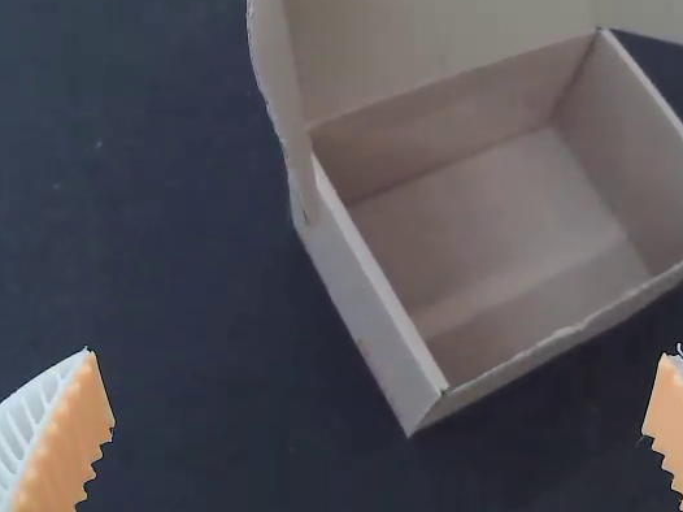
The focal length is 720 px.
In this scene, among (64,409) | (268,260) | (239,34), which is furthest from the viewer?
(239,34)

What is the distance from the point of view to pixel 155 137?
396 millimetres

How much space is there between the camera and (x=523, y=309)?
1.183 ft

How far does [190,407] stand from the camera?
1.094 feet

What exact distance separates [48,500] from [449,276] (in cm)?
29.0

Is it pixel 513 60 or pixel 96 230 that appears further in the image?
pixel 96 230

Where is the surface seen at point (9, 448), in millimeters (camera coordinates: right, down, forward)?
(-53, 30, 97)

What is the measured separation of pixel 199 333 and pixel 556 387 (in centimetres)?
18.2

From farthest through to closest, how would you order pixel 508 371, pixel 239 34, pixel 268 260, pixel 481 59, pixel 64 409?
pixel 239 34
pixel 268 260
pixel 481 59
pixel 508 371
pixel 64 409

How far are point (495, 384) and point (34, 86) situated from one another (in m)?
0.331

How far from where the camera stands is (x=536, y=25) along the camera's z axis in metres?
0.312

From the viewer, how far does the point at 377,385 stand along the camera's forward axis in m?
0.343

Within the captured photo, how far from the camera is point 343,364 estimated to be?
0.347 meters

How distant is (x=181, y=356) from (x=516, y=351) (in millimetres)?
167

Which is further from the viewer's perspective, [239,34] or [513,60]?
[239,34]

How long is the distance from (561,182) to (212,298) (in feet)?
0.670

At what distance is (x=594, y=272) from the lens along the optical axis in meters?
0.371

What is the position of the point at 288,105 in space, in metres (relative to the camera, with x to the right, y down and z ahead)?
(-0.016, -0.045, 0.212)

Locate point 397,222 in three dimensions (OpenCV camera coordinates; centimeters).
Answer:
(3.0, -1.7, 37.7)

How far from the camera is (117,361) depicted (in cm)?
34.0

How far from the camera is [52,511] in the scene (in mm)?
98

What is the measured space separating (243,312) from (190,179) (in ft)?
0.273

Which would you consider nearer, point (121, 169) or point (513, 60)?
point (513, 60)
